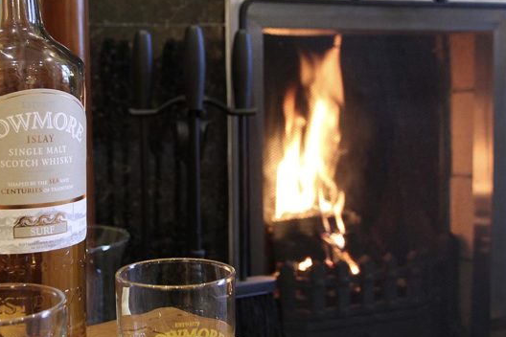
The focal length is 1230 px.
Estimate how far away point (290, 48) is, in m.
1.72
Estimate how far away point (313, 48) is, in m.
1.73
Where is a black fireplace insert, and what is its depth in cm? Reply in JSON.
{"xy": [406, 192], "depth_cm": 182.1}
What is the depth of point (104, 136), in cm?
163.0
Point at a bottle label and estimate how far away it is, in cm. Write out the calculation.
Position in the image: (27, 170)
Opposite edges: (23, 251), (30, 91)
Size in the image = √((30 - 23)² + (251 - 91)²) = 160 px
Real size ≈ 10.9 cm
Distance = focal length × real size / size in the image = 1230 × 10.9 / 160 = 83.8 cm
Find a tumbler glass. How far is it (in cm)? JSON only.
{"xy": [175, 332], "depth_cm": 82.7}
